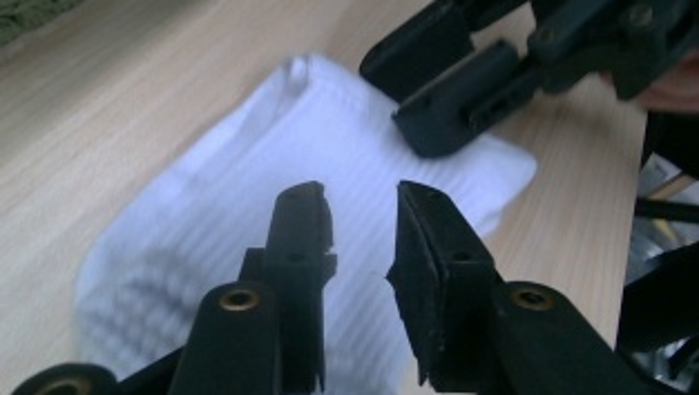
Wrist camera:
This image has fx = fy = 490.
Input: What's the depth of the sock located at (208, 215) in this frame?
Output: approximately 0.121 m
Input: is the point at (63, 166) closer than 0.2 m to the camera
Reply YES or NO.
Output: YES
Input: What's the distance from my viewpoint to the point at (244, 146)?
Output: approximately 0.145 m
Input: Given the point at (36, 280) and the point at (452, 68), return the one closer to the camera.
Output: the point at (36, 280)
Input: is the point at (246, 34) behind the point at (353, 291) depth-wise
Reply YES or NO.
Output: YES
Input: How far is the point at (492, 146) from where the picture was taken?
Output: approximately 0.188 m
